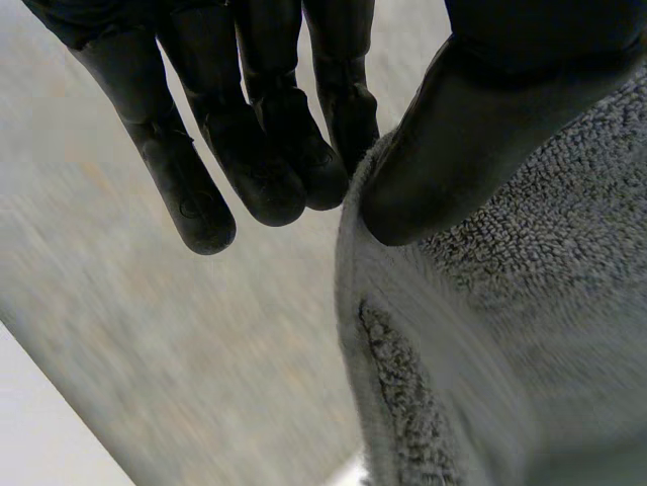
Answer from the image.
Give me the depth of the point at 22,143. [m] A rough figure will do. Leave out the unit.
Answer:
0.59
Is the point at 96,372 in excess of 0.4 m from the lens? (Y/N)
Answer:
Y.
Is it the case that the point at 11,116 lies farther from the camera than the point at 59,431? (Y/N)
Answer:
Y.
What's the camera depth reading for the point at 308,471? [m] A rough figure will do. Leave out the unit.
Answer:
0.59
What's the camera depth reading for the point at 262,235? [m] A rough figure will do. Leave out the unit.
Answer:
0.62
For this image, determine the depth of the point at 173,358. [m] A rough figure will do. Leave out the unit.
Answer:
0.58
